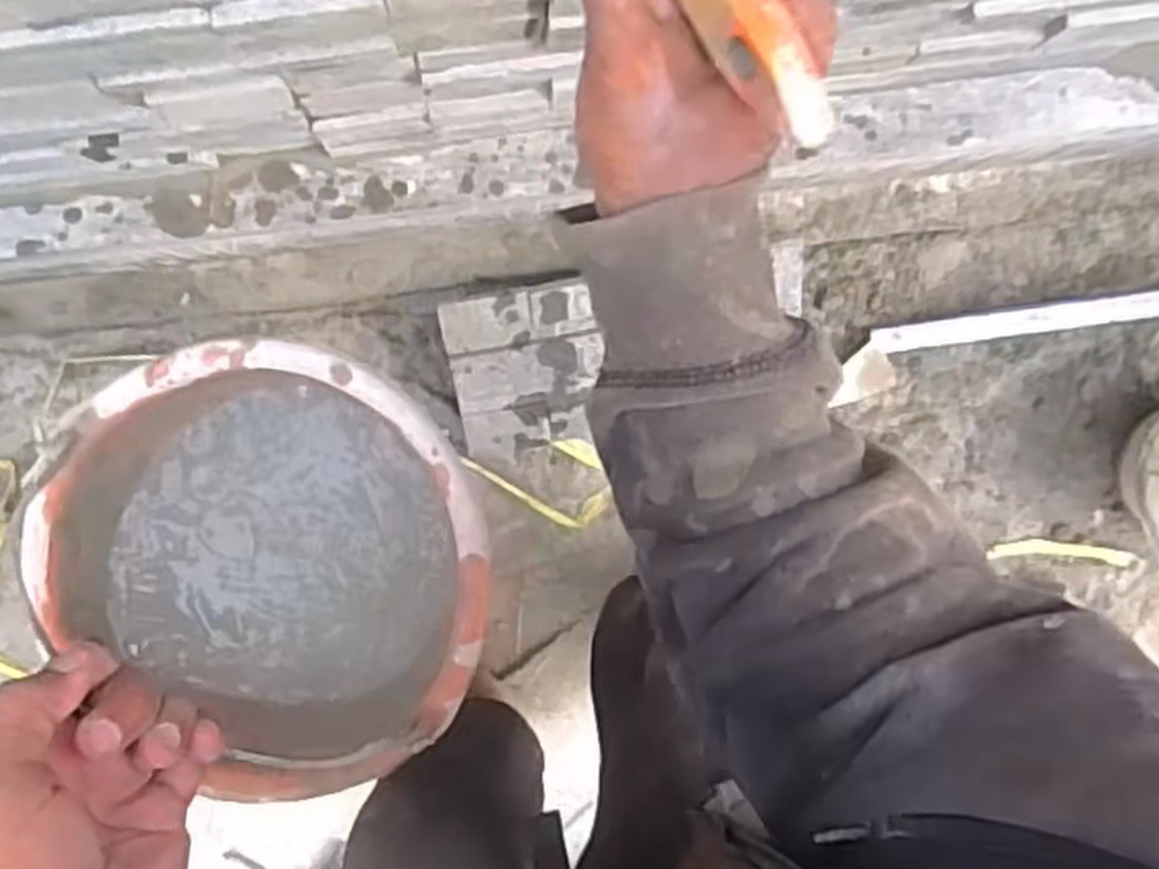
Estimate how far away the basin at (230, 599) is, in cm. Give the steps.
Edges: (19, 570), (490, 570)
Physical span ≈ 25.1 cm
Span in the image = 490 - 19 = 471 px
Focal length ≈ 1010 px
Depth = focal length * physical span / span in the image = 1010 * 25.1 / 471 = 53.8 cm
